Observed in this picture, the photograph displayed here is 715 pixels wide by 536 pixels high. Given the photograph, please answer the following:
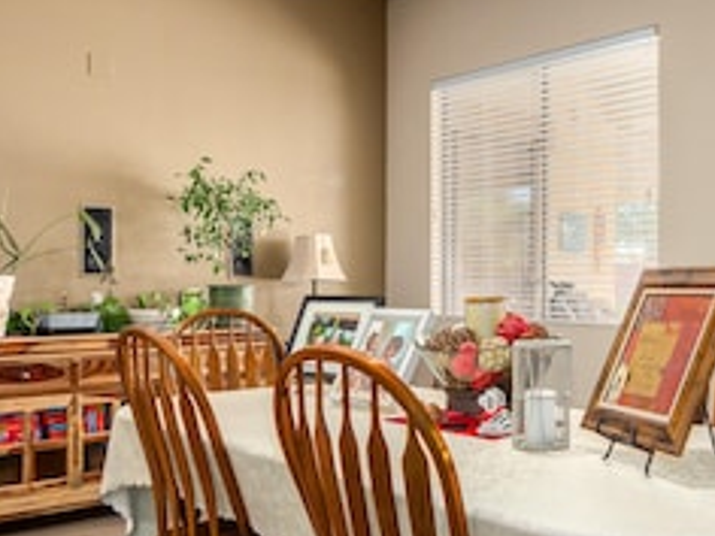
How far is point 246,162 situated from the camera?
5179 millimetres

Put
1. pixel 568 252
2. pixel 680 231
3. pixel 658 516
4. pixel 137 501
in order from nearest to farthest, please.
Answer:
pixel 658 516 < pixel 137 501 < pixel 680 231 < pixel 568 252

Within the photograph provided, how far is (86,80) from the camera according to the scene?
472 cm

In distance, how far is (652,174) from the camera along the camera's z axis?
3970mm

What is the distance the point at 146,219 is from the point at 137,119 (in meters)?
0.50

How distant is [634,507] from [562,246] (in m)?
3.19

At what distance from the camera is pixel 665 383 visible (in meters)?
1.62

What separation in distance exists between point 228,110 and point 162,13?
580 millimetres

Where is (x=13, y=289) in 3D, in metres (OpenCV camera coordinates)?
(-1.50, 0.10, 4.43)

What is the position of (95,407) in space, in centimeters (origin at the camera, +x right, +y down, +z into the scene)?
(-110, 61, 424)

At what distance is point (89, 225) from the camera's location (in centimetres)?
470

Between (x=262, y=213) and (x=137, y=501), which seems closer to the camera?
(x=137, y=501)

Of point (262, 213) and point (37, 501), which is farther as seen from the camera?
point (262, 213)

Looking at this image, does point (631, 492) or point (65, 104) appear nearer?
point (631, 492)

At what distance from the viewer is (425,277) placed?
538 centimetres

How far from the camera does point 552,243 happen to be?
4.53 metres

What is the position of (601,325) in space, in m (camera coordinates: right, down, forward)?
(1.19, 0.28, 4.22)

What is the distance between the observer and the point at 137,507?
274 cm

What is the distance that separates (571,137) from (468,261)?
1.04m

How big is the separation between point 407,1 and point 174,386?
3.84 meters

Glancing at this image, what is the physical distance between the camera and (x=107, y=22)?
4755 mm

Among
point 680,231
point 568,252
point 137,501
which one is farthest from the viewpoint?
point 568,252

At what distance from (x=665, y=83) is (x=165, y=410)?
2.69 meters
